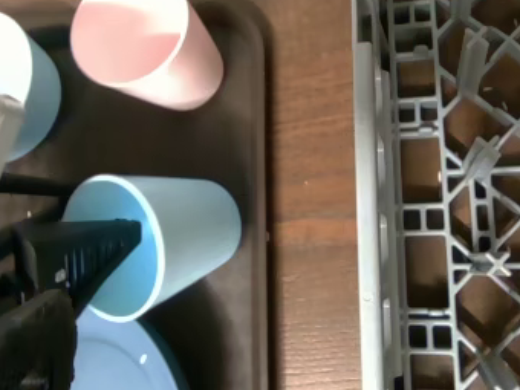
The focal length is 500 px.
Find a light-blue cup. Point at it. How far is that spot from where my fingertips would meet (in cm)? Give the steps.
Where the fingertips would meet: pixel (308, 334), depth ≈ 9.5 cm
Light-blue cup: pixel (184, 208), depth ≈ 27.2 cm
Ahead = object depth − fingertip depth = 27.2 − 9.5 = 17.7 cm
Right of the fingertips ≈ -6.9 cm
Down from the fingertips ≈ -0.4 cm
Straight-line distance = √(ahead² + right² + down²) = √(17.7² + (-6.9)² + (-0.4)²) = 19.0 cm
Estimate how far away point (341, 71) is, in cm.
34.5
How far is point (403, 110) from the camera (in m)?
0.32
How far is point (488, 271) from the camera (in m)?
0.28
